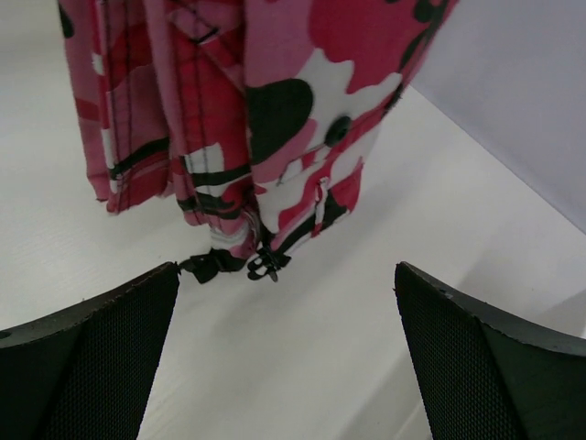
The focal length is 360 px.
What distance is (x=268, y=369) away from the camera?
325 mm

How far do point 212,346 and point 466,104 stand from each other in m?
0.56

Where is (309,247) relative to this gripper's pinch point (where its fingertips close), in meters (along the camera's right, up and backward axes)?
(0.022, -0.008, -0.255)

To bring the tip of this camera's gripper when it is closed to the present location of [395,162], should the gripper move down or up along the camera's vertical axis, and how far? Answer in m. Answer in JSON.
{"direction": "up", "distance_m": 0.107}

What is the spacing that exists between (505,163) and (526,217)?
123 millimetres

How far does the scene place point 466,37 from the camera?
1.830ft

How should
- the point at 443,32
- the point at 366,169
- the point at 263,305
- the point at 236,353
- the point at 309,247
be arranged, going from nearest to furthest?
the point at 236,353, the point at 263,305, the point at 309,247, the point at 366,169, the point at 443,32

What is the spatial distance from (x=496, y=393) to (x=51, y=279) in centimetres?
35.3

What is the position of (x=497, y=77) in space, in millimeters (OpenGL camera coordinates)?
(321, 228, -556)

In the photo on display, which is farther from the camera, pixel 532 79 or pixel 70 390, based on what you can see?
pixel 532 79

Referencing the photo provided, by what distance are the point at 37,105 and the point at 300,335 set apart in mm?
391

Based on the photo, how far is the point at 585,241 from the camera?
0.54 metres

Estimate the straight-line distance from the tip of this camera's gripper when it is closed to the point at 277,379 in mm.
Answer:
213

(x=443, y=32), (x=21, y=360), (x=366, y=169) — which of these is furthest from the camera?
(x=443, y=32)

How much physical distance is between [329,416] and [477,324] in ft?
0.90

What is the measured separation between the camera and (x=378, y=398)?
33.8 centimetres

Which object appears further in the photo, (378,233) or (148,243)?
(378,233)

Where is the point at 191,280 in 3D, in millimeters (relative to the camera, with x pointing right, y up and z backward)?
(-99, -56, -350)

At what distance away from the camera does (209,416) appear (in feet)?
0.96

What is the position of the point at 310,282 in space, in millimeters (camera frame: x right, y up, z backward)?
(19, -63, -382)

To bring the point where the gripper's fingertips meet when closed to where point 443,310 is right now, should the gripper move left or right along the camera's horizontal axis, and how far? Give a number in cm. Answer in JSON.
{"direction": "right", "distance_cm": 4.8}

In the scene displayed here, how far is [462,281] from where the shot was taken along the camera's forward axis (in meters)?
0.44

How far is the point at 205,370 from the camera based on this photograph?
31.1 cm

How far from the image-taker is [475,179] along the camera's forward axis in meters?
0.55

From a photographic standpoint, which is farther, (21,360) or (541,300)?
(541,300)

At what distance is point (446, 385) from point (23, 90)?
51.5 cm

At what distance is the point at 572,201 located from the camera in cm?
57.1
